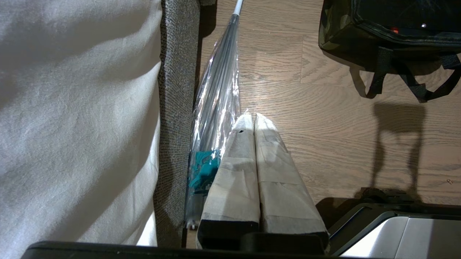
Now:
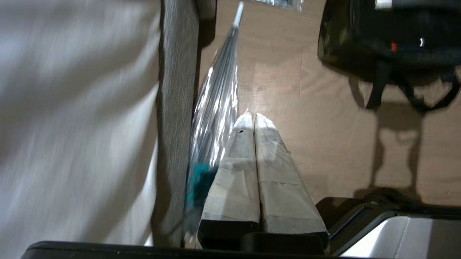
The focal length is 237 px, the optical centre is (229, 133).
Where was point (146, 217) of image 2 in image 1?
[149, 193]
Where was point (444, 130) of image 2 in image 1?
[445, 118]
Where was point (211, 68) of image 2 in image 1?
[212, 57]
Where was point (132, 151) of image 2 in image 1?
[135, 121]
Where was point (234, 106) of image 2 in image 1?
[235, 95]
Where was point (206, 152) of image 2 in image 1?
[207, 141]
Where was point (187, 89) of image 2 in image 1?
[188, 74]
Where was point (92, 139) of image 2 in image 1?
[96, 101]
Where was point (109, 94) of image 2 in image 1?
[113, 59]
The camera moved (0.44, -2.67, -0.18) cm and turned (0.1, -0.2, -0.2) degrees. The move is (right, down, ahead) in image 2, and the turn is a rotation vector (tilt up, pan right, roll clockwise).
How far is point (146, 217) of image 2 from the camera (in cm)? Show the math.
Same point in image 1: (149, 193)
Lens distortion: small
Without the rotation = (149, 193) rotated by (-0.1, 0.2, 0.2) degrees = (150, 193)
Shift in y = 193 − 217 = -24 px
Pixels from centre = 193 − 133 = 60 px
Depth = (focal length × move down − pixels from centre × move ahead) / shift = (237 × (-2.67) − 60 × (-0.18)) / (-24) = (-632.79 − (-10.8)) / (-24) = -621.99 / (-24) = 25.9 cm
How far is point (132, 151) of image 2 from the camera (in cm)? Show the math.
Same point in image 1: (135, 121)
Lens distortion: small
Without the rotation = (135, 121) rotated by (-0.1, 0.2, 0.2) degrees = (136, 121)
Shift in y = 121 − 151 = -30 px
Pixels from centre = 121 − 133 = -12 px
Depth = (focal length × move down − pixels from centre × move ahead) / shift = (237 × (-2.67) − (-12) × (-0.18)) / (-30) = (-632.79 − 2.16) / (-30) = -634.95 / (-30) = 21.2 cm
